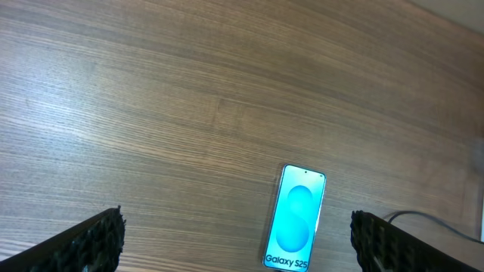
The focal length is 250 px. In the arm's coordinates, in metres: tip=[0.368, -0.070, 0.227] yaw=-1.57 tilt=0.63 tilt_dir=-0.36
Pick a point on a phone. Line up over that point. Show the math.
Phone: at (303, 181)
Spot straight below the gripper: (195, 184)
Gap right in the picture: about 0.155 m
Gap up in the picture: about 0.004 m
Picture right, in the arm's axes = (cos(yaw), sin(yaw)) = (cos(-1.57), sin(-1.57)) = (0.001, -1.000)
Picture up, in the arm's axes = (-sin(yaw), cos(yaw)) = (1.000, 0.001)
Move = gap right * picture right + gap up * picture up = 0.155 * (0.001, -1.000) + 0.004 * (1.000, 0.001) = (0.004, -0.155) m
Goal = tip + move = (0.368, -0.070) + (0.004, -0.155) = (0.372, -0.225) m
Length of the move = sqrt(0.004^2 + (-0.155)^2) = 0.155 m
Lined up to begin with (within 0.02 m)? 0.155 >= 0.02, so no
